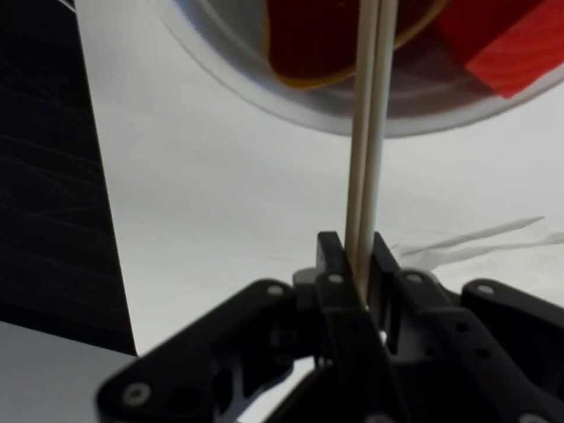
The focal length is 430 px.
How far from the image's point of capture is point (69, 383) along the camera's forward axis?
2.102 meters

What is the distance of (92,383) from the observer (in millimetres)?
2124

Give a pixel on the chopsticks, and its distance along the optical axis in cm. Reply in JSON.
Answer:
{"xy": [369, 147], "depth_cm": 13.6}

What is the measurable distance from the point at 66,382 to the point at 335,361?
2426mm

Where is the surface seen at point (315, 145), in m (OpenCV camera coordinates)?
(0.018, -0.036, 0.238)

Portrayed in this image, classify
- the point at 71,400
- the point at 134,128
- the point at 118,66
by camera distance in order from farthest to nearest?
the point at 71,400
the point at 134,128
the point at 118,66

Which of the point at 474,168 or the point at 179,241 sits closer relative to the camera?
the point at 474,168

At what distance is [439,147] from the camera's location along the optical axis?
0.227 meters

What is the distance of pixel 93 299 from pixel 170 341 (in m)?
2.076

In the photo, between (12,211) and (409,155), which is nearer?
(409,155)

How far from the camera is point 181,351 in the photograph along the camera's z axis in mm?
95

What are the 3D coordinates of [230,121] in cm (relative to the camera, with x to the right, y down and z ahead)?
(-2.8, -4.9, 23.6)

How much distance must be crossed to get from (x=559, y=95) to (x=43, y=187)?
1576 mm

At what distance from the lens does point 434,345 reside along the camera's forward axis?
3.83 inches

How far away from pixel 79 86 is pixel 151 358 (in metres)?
1.224

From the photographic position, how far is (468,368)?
0.279 feet

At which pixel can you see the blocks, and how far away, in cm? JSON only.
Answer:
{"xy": [536, 49], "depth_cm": 11.9}

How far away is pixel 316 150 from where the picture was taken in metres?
0.241

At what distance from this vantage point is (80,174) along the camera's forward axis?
1380mm
